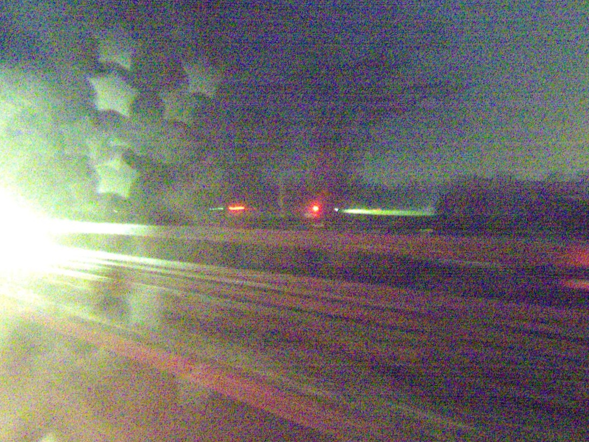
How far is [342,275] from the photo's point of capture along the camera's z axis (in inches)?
749

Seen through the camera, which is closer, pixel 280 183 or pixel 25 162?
pixel 25 162

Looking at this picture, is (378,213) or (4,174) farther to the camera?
(4,174)

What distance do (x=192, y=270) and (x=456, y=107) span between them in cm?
1001

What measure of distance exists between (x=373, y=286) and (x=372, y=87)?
6.66 metres

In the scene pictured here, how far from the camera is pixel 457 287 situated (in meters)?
17.3

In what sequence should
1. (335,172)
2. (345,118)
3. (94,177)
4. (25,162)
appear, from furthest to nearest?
(94,177), (25,162), (335,172), (345,118)

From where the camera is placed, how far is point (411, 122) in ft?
56.8

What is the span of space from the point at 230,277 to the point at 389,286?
5317 mm

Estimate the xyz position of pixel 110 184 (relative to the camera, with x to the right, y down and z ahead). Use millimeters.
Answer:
(-10371, -2067, 32120)

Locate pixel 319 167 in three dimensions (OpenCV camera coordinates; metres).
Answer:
(0.92, -1.81, 18.52)

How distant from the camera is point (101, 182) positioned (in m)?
33.3

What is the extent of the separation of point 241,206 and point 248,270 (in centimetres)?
2732

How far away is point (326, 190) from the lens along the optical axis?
1863 cm

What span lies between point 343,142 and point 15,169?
54.5 ft

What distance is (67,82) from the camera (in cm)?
1346

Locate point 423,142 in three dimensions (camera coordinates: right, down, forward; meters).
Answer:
(4.29, -2.51, 17.21)

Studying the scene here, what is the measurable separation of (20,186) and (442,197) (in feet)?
177

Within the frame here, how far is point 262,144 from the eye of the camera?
156ft

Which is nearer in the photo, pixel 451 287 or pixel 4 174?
pixel 451 287

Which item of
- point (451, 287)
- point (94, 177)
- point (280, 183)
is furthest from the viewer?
point (280, 183)

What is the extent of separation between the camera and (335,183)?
1871 cm

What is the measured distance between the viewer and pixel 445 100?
1837 centimetres
